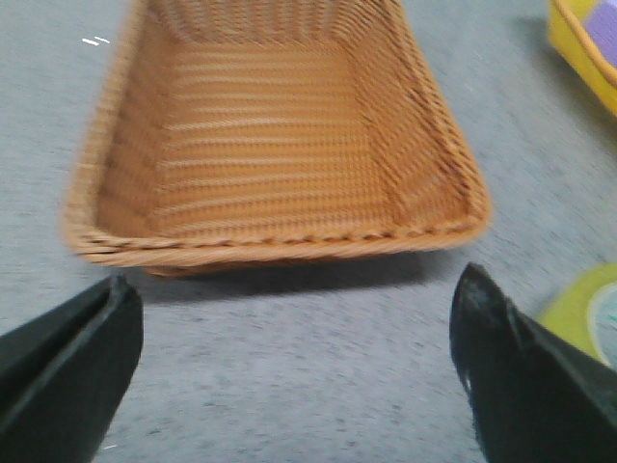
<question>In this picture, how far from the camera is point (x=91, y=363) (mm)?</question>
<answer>approximately 80 mm</answer>
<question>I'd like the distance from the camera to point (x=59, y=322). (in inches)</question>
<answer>approximately 3.0 in</answer>
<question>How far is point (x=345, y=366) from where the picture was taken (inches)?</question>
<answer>approximately 10.9 in</answer>
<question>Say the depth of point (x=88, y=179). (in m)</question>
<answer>approximately 0.268 m</answer>
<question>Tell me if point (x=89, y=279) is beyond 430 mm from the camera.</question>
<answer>no</answer>
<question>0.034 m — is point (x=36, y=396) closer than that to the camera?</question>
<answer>no</answer>
